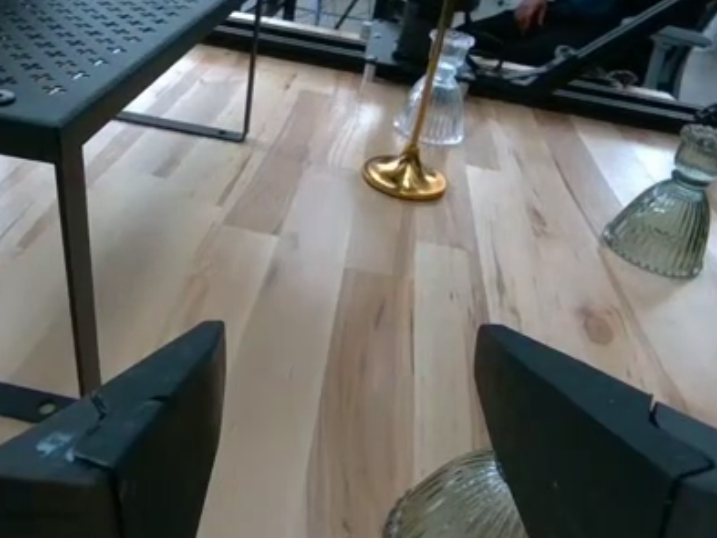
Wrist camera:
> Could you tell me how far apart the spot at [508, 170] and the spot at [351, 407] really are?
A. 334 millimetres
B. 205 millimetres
A
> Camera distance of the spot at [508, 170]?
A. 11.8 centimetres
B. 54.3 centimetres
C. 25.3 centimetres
B
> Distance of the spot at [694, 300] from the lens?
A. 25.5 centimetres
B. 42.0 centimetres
B
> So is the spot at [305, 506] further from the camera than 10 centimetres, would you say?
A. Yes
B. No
A
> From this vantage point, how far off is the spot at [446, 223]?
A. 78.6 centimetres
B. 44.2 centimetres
B
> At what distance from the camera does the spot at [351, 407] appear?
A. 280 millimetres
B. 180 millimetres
A
